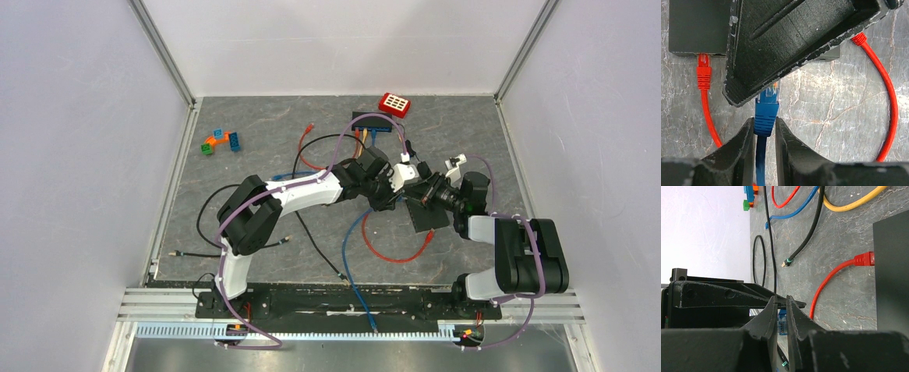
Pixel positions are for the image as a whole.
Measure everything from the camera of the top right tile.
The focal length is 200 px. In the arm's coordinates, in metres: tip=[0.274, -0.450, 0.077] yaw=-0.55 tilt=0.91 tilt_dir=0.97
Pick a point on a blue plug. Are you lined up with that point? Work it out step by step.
Blue plug: at (766, 107)
Where the gripper would land if lowered vertically: (765, 123)
Gap right in the picture: about -0.001 m
Gap up in the picture: about 0.012 m
Picture right, in the arm's axes = (cos(yaw), sin(yaw)) = (cos(-0.55), sin(-0.55)) = (0.853, -0.523)
Picture up, in the arm's axes = (-sin(yaw), cos(yaw)) = (0.523, 0.853)
Move = gap right * picture right + gap up * picture up = -0.001 * (0.853, -0.523) + 0.012 * (0.523, 0.853) = (0.005, 0.011) m
New position = tip + move = (0.274, -0.450) + (0.005, 0.011) = (0.279, -0.439) m
Distance to move = sqrt(0.005^2 + 0.011^2) = 0.012 m
Lined up (within 0.02 m)? 0.012 < 0.02, so yes
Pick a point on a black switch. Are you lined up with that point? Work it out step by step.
Black switch: at (699, 18)
Where the gripper would land if lowered vertically: (765, 123)
Gap right in the picture: about -0.057 m
Gap up in the picture: about 0.092 m
Picture right, in the arm's axes = (cos(yaw), sin(yaw)) = (cos(-0.55), sin(-0.55)) = (0.853, -0.523)
Picture up, in the arm's axes = (-sin(yaw), cos(yaw)) = (0.523, 0.853)
Move = gap right * picture right + gap up * picture up = -0.057 * (0.853, -0.523) + 0.092 * (0.523, 0.853) = (-0.001, 0.108) m
New position = tip + move = (0.274, -0.450) + (-0.001, 0.108) = (0.273, -0.342) m
Distance to move = sqrt((-0.001)^2 + 0.108^2) = 0.108 m
Lined up (within 0.02 m)? 0.108 >= 0.02, so no
